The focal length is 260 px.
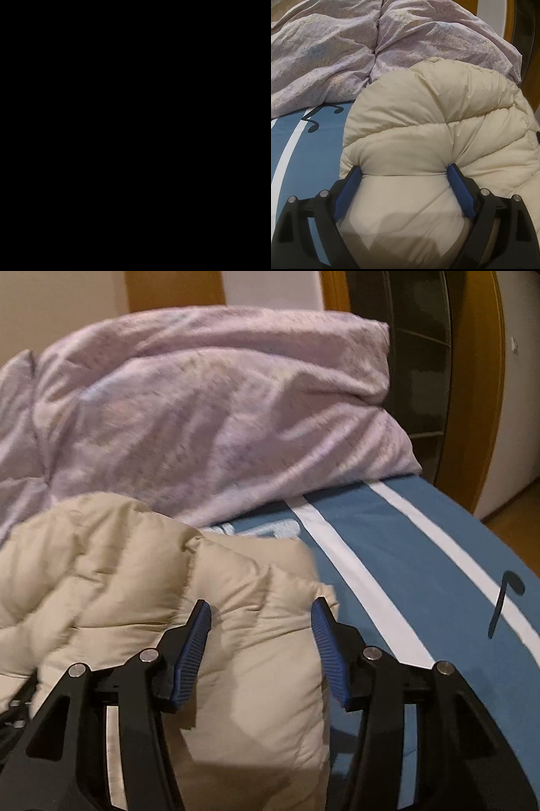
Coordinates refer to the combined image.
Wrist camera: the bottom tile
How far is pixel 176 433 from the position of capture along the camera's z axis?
252mm

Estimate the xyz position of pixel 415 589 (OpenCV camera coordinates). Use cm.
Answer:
(13.9, 4.6, 21.3)

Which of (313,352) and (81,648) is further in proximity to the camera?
(313,352)

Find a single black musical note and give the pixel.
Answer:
(514,582)

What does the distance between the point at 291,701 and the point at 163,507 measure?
27.0 centimetres

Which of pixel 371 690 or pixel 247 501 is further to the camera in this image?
pixel 247 501

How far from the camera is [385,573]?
0.761 feet

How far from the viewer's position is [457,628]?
0.174 meters

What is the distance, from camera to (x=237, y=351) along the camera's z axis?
233 mm

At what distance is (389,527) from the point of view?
0.924ft

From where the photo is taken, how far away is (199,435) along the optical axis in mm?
260

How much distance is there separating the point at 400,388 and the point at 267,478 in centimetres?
98.0

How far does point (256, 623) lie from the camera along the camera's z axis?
11.9 centimetres

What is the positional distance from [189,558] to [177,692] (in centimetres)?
8.4

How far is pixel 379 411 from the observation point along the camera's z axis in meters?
0.341

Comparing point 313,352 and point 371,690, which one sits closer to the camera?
point 371,690

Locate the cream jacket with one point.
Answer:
(139, 570)

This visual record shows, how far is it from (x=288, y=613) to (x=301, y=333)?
1.105 feet

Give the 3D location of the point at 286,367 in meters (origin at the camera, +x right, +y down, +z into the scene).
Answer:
(0.020, -0.196, 0.241)
